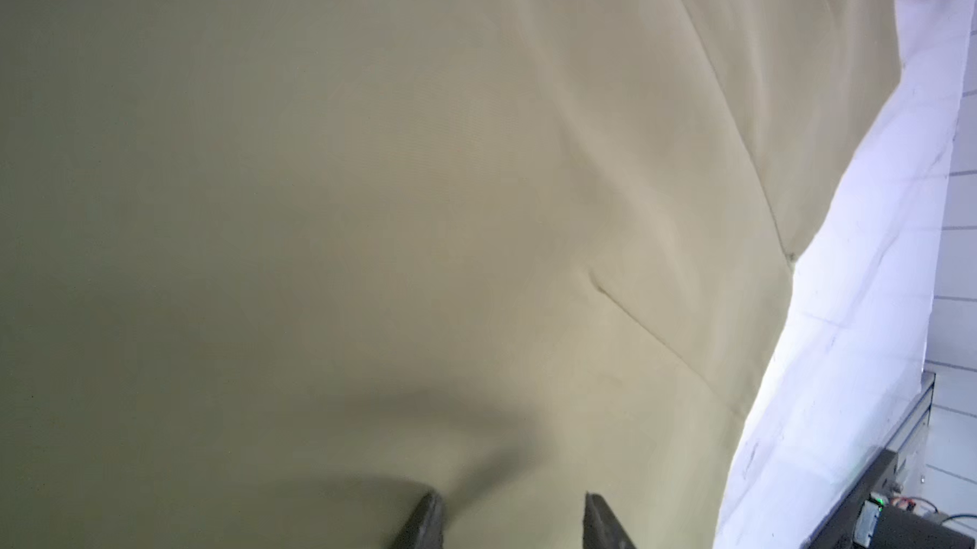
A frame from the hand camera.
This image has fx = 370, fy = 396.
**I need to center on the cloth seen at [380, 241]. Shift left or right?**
left

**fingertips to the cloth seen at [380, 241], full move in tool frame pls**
0.025 m to the left; 0.064 m up; 0.014 m forward

